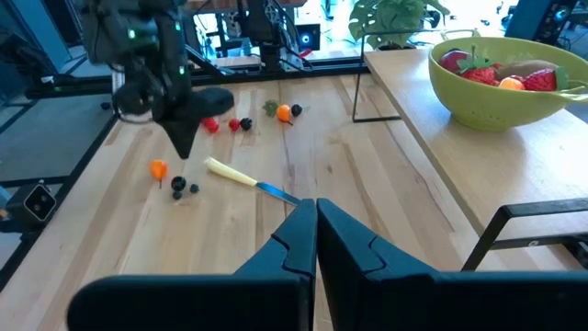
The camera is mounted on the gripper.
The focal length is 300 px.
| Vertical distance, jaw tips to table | 0.260 m |
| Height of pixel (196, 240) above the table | 0.000 m |
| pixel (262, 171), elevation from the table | 0.000 m |
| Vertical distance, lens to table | 0.345 m |
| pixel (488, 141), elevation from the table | 0.145 m |
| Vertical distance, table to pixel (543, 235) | 0.148 m |
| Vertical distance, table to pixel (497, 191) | 0.144 m |
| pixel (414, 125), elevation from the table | 0.144 m |
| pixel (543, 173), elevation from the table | 0.144 m |
